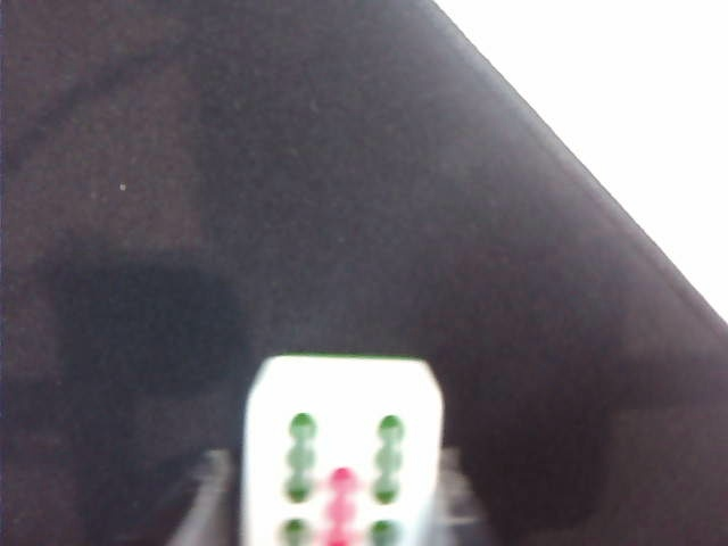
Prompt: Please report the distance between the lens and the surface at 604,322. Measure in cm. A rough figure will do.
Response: 12 cm, roughly.

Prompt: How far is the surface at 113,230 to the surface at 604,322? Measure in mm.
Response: ~107 mm

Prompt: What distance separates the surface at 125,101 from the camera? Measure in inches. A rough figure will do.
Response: Roughly 4 in from the viewpoint.

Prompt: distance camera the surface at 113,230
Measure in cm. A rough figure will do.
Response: It's roughly 11 cm from the lens.

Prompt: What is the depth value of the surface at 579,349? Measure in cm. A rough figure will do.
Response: The depth is 12 cm.

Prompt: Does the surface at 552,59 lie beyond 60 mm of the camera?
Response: Yes.

